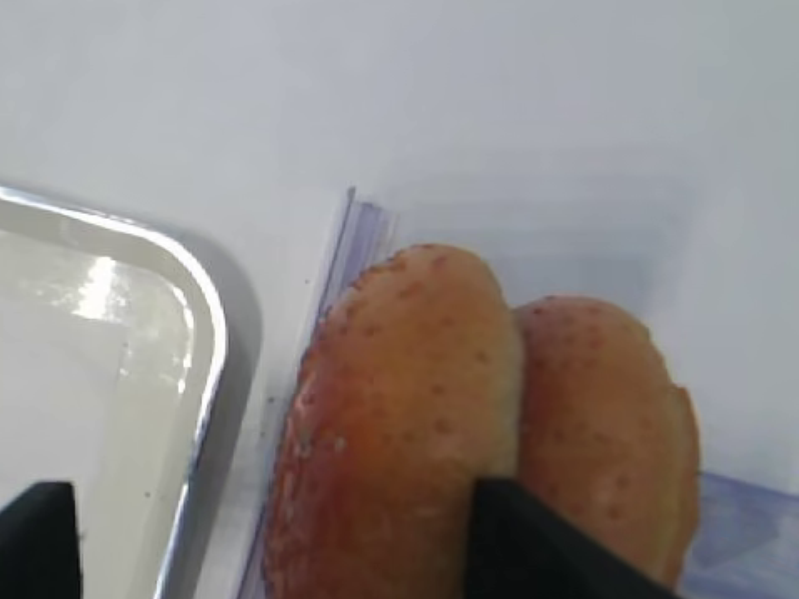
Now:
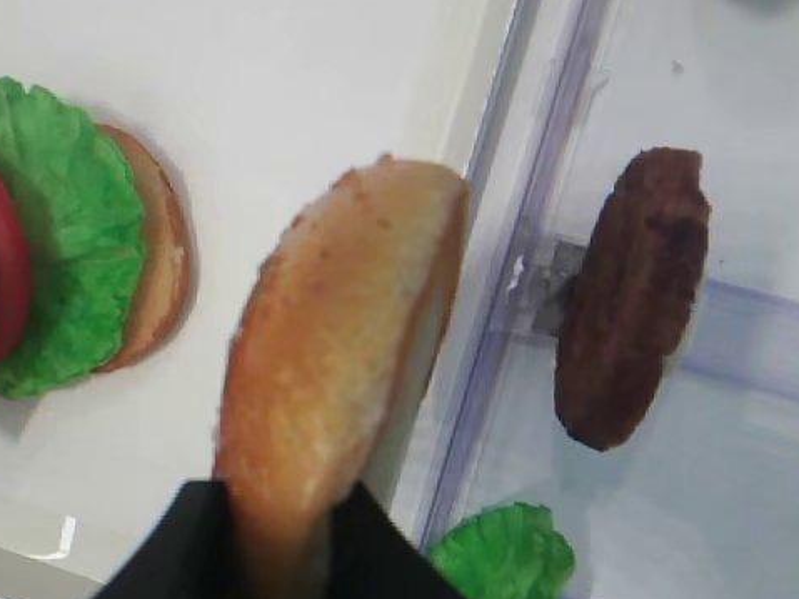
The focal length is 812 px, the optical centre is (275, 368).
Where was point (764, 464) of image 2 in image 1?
out of view
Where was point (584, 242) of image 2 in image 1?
out of view
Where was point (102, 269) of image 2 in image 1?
out of view
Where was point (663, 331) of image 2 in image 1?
out of view
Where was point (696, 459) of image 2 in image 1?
out of view
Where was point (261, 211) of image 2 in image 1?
out of view
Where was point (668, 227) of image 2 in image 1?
out of view
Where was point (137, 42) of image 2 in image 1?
out of view
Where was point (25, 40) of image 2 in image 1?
out of view
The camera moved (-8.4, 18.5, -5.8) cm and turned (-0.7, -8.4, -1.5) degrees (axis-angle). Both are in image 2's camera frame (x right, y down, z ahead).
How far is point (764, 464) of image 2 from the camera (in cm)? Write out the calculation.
In image 1: out of view, so can't triangulate
Estimated depth ≈ 29.1 cm
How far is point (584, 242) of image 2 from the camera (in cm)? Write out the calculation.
In image 1: out of view, so can't triangulate
Estimated depth ≈ 29.4 cm
